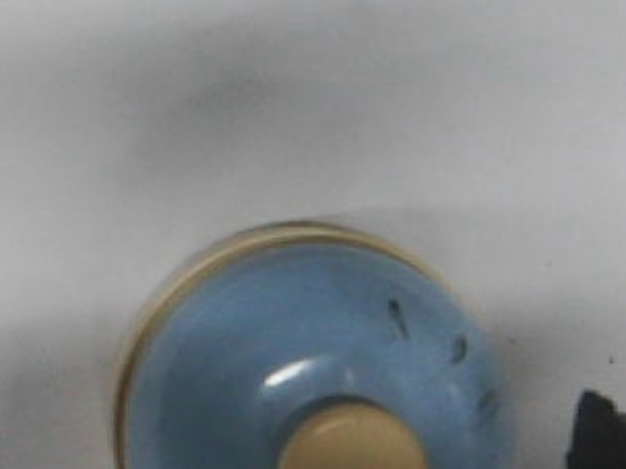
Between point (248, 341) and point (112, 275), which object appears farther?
point (112, 275)

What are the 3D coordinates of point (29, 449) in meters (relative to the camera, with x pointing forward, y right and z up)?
(0.167, -0.048, -0.036)

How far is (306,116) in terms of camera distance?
177 millimetres

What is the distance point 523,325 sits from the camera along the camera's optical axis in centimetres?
18.3

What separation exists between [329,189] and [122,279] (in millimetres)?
39

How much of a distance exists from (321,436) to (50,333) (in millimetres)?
57

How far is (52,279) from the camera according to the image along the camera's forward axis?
168 mm

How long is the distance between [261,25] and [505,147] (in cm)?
4.8

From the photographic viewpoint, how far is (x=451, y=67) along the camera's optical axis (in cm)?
18.2

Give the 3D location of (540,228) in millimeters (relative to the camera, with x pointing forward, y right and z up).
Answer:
(184, 40, 1)

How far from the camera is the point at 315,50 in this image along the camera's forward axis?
0.18 meters

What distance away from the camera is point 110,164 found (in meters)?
0.17

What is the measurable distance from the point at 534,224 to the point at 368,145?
0.03 meters

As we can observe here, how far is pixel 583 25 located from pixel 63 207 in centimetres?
9.7

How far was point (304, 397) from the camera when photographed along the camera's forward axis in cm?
13.9

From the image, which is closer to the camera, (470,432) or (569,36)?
(470,432)

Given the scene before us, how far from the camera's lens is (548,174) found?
184 mm

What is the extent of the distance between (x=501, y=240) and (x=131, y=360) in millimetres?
68

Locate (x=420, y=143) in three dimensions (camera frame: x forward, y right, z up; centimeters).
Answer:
(18.0, 1.9, 1.6)

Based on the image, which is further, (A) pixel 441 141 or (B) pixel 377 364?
(A) pixel 441 141

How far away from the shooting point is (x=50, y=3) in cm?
17.0
